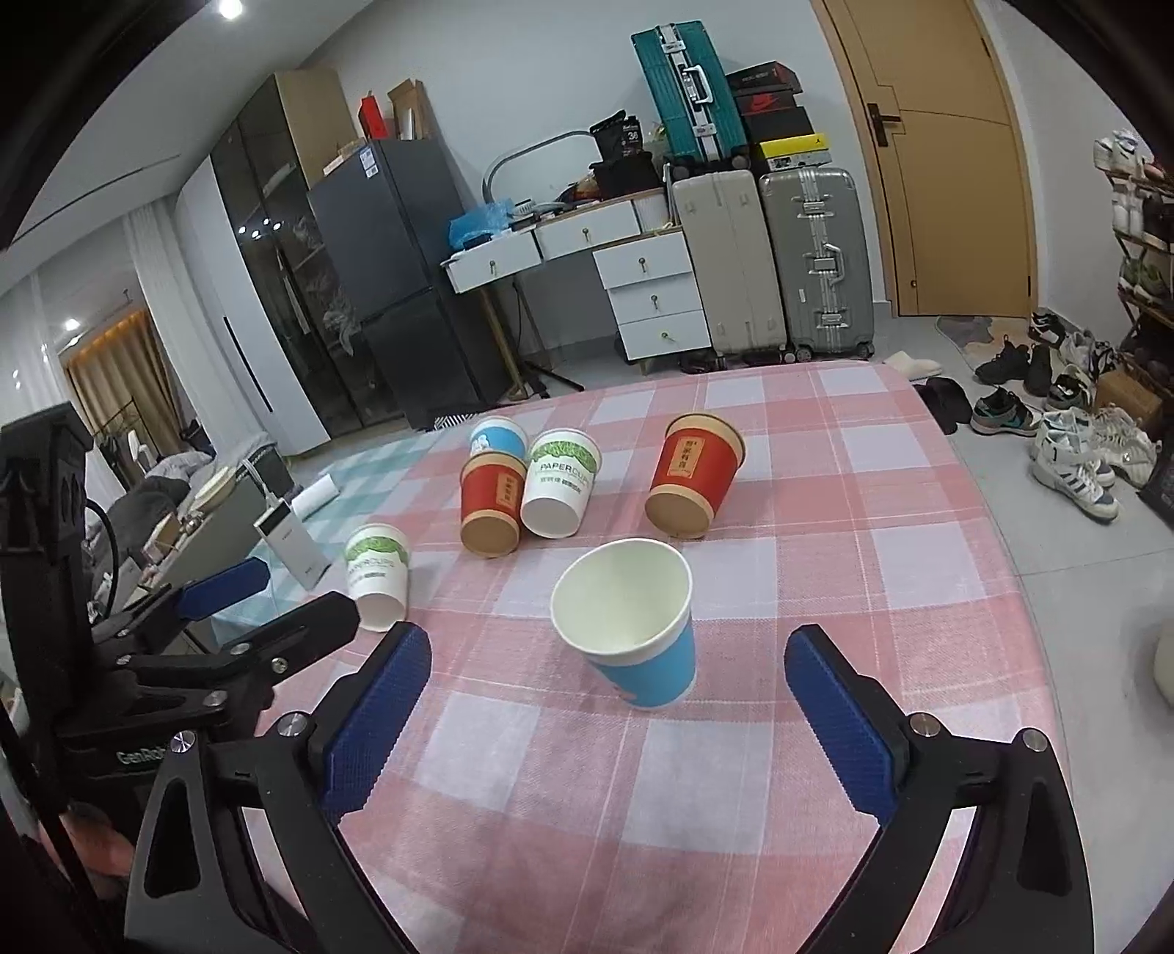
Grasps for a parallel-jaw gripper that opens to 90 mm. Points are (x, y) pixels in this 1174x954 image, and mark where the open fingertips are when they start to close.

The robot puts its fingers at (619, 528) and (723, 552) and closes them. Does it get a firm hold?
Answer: No

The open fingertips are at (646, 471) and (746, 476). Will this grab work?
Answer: Yes

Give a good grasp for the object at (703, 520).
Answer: [[648, 475], [747, 470]]

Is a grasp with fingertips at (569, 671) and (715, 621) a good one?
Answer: Yes

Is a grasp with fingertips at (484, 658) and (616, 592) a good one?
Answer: No

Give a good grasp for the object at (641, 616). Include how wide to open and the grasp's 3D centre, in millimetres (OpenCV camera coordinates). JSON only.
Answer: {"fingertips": [[564, 667], [713, 605]], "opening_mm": 90, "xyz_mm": [18, 71, 240]}

